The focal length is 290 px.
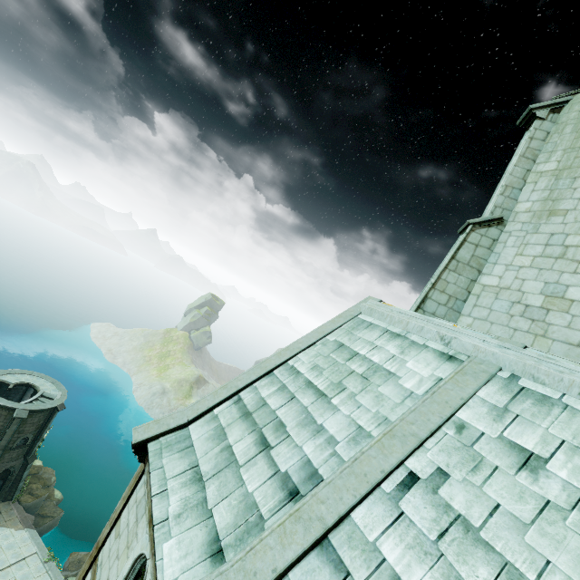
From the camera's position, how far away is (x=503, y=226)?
8.86 meters

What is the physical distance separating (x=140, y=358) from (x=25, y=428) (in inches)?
2125

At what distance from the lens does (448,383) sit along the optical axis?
559 centimetres

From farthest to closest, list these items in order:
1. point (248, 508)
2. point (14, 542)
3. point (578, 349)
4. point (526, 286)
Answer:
point (14, 542), point (526, 286), point (578, 349), point (248, 508)

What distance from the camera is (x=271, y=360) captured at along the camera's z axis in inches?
321

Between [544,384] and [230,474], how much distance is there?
5.80 m

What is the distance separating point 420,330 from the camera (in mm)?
7172

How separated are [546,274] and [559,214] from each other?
1828 millimetres

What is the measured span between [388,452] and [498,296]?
19.4 ft

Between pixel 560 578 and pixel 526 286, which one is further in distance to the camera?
pixel 526 286

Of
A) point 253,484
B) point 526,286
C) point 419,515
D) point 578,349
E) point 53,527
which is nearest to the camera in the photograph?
point 419,515

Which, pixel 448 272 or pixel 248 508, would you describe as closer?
pixel 248 508

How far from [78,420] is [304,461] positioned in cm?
6934

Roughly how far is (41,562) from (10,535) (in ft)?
12.1

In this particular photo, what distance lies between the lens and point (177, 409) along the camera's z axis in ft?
209

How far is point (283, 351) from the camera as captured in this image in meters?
8.38

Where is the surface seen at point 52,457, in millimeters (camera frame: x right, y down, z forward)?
(-38837, 27297, 47344)

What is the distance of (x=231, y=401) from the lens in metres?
7.28

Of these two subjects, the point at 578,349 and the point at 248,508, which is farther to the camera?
the point at 578,349

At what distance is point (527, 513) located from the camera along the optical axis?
3588 millimetres

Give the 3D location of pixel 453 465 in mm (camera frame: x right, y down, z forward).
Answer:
(2452, 2629, 4348)

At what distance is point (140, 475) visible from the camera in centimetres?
688

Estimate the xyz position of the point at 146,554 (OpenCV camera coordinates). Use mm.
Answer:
(-2591, 4765, 5230)
